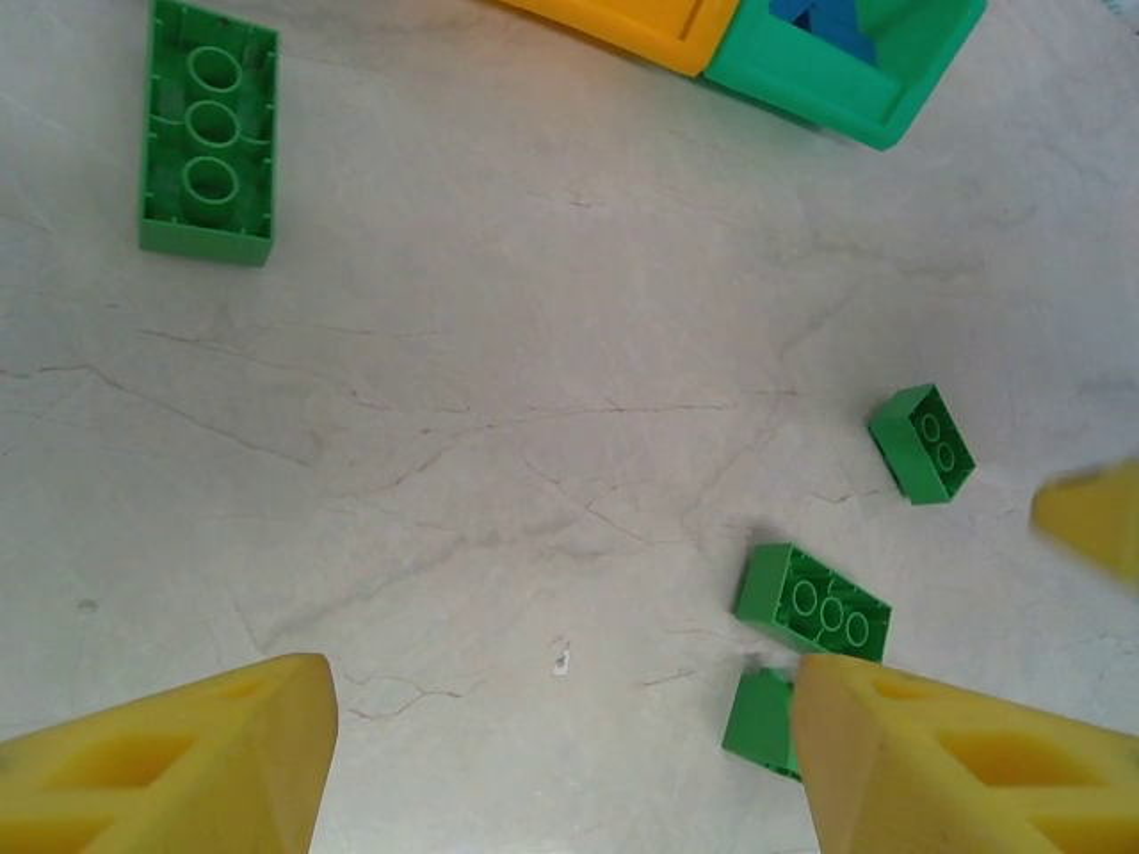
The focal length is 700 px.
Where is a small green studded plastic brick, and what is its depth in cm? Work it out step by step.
Pixel: (915, 435)
Endpoints: (895, 395), (950, 499)
Apparent span = sqrt((950 - 895)**2 + (499 - 395)**2) = 118 px
Real span ~ 5.4 cm
Distance from the camera = focal length * real span / apparent span = 700 * 5.4 / 118 = 32.0 cm
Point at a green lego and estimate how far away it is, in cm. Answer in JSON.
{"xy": [210, 89], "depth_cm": 18.2}
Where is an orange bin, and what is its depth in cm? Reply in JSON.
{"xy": [678, 34], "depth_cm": 26.1}
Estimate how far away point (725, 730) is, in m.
0.262
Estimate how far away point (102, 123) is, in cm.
18.9
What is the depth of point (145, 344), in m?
0.186
